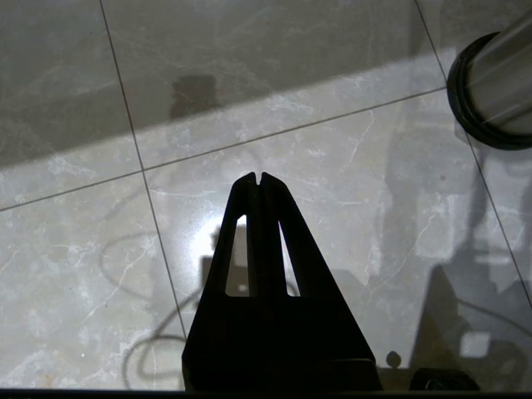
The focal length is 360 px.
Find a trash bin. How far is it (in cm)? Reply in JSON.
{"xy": [513, 82], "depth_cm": 57.0}
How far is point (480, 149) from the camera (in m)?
0.67
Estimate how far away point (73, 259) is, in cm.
65.2
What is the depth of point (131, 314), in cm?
63.7
